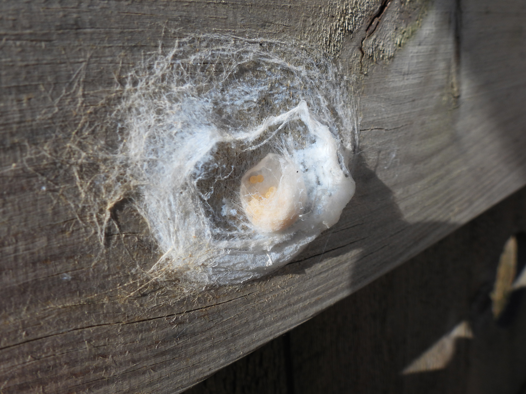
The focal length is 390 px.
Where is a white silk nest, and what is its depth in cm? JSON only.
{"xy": [233, 145], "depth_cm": 4.6}
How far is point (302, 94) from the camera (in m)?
0.051
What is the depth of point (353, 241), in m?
0.058
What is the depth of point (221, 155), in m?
0.045
